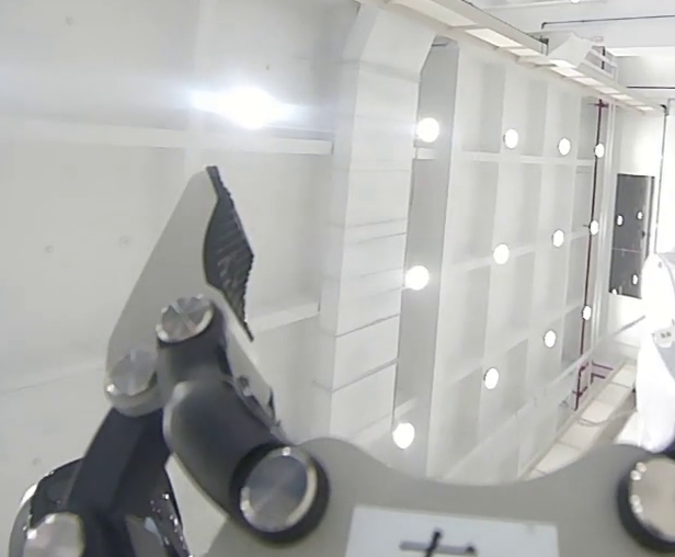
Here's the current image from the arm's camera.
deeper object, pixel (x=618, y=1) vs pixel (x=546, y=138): pixel (x=546, y=138)
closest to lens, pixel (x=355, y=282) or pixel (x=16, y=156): pixel (x=16, y=156)
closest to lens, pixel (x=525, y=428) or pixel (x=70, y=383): pixel (x=70, y=383)
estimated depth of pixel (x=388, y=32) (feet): 11.6
